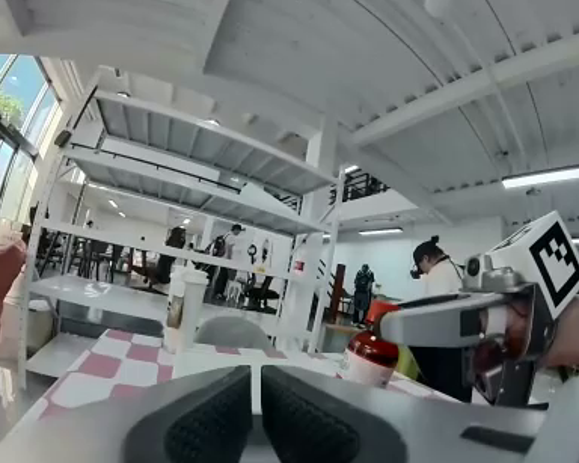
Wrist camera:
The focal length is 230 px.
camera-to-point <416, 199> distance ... 370 cm
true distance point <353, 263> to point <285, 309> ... 444 cm
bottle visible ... yes
